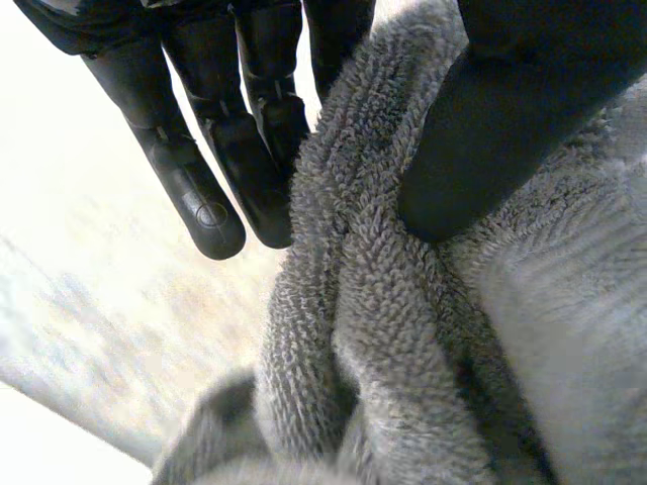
1. What's the distance from my viewpoint to point (93, 354)? (Unit: cm) No need to be exact. Format: JSON
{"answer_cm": 43}
2. Quick one: point (85, 461) nearer the lens than point (93, 80)? Format: JSON
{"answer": true}
3. Could you estimate how far point (89, 449) is from the camera? (Unit: cm) No need to be exact. Format: JSON
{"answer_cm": 40}
4. I want to know how far point (6, 118) is from the camera. (Unit: cm) No need to be exact. Format: JSON
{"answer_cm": 45}
5. At what distance from the camera does point (116, 305) appear? (Unit: cm) No need to be exact. Format: JSON
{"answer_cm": 44}
6. Depth estimate for point (68, 157), please. (Unit: cm) No need to be exact. Format: JSON
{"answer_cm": 45}
